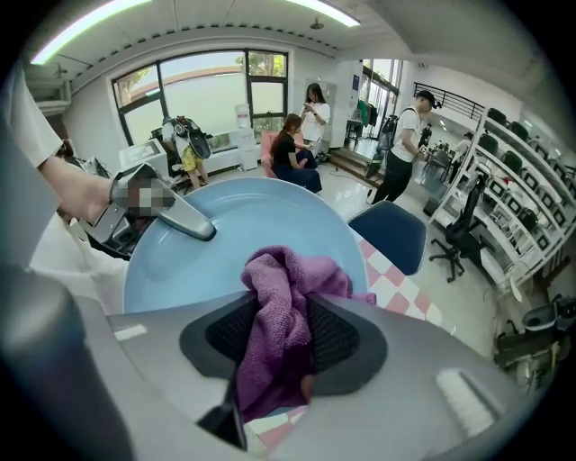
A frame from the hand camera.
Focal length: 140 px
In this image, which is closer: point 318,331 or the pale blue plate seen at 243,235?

Point 318,331

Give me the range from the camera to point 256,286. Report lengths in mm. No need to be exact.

Around 100 millimeters

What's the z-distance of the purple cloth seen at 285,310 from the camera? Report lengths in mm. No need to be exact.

Around 92 millimeters

